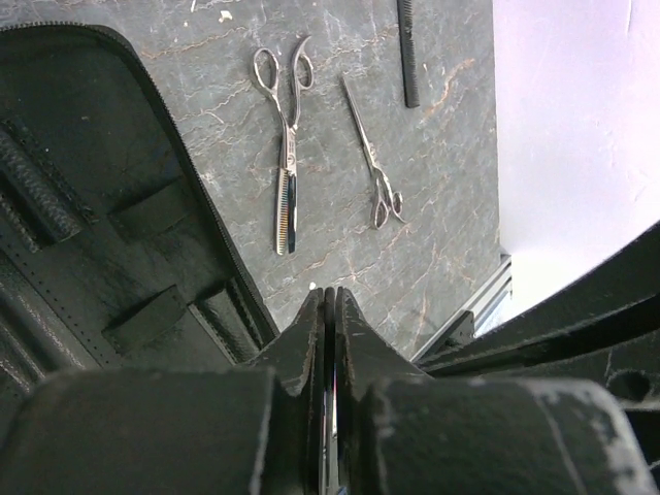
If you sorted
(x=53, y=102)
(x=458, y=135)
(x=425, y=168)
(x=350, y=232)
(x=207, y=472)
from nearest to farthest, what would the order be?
(x=207, y=472)
(x=53, y=102)
(x=350, y=232)
(x=425, y=168)
(x=458, y=135)

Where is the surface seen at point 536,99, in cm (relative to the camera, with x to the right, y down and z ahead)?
(31.5, -23.4, 62.8)

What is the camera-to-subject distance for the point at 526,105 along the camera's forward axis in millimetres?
639

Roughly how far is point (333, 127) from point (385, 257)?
0.480 ft

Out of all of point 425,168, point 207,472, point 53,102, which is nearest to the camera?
point 207,472

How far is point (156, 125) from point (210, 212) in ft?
0.170

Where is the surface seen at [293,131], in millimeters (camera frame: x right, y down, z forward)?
(-32, -88, 302)

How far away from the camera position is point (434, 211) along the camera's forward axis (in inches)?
19.65

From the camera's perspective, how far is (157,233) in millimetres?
208

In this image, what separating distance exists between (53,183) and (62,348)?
0.254 feet

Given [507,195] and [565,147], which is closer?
[565,147]

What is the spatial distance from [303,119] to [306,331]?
0.245 metres

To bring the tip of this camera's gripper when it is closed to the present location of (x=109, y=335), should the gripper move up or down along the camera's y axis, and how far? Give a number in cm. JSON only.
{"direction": "down", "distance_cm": 2.6}

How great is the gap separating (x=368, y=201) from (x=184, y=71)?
204mm

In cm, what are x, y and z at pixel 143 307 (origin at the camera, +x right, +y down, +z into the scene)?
(-10.2, 3.1, 21.3)

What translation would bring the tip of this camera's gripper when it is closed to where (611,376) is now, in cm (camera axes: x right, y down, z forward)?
(7.7, 1.6, -4.0)

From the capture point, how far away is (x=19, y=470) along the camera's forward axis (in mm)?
30

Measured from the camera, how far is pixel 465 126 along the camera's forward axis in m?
0.551

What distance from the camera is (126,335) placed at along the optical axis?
209 mm

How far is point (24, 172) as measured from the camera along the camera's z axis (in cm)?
16.9

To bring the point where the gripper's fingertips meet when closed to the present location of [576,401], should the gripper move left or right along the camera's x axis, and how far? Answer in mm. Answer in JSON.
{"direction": "right", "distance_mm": 22}

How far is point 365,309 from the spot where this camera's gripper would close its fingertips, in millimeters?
256

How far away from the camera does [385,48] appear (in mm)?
390

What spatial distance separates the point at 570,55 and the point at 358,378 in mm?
688

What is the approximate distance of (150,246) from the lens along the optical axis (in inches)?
8.23

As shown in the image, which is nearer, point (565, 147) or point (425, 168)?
point (425, 168)

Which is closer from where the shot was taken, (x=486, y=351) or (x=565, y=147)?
(x=486, y=351)
